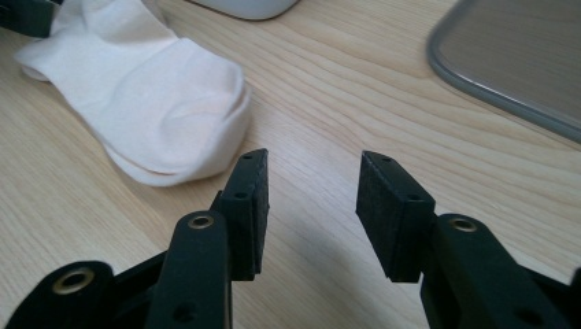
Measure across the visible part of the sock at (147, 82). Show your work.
Real span: about 7.7 cm
Endpoints: (97, 136), (188, 39)
Span in pixels = sqrt((188 - 97)^2 + (136 - 39)^2) = 133 px
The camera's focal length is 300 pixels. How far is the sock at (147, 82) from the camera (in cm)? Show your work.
Distance = focal length * real span / span in pixels = 300 * 7.7 / 133 = 17.4 cm
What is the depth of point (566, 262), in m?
0.12
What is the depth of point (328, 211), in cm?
13.6
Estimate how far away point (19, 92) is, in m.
0.19
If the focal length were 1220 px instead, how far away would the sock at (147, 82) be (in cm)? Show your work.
Distance = focal length * real span / span in pixels = 1220 * 7.7 / 133 = 70.6 cm
